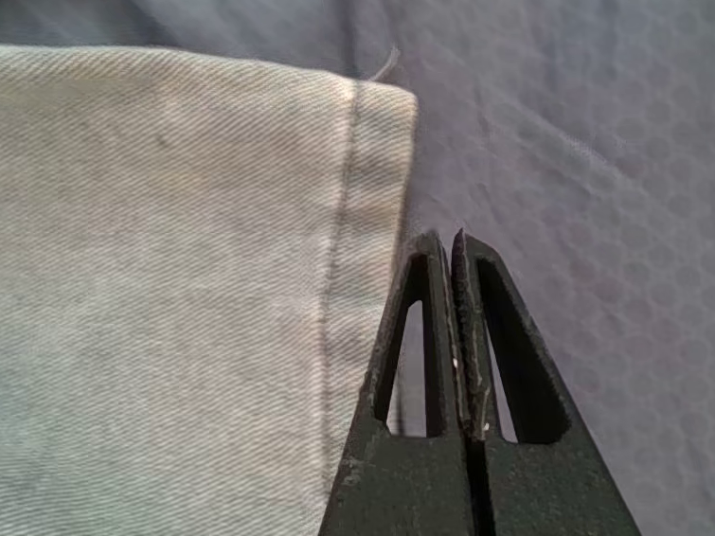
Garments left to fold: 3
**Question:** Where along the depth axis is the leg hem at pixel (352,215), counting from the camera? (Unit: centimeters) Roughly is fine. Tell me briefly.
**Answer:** Roughly 16 cm.

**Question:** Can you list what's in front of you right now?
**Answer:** I can see a pale piece of twill fabric with a stitched hem, a grey patterned cloth under it, and my black gripper fingers.

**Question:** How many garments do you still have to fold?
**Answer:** I have 3 garments left to fold.

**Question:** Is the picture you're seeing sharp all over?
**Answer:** No, it's a bit soft and some of the fine detail is smeared.

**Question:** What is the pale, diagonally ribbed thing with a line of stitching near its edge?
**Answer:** a piece of denim-like fabric

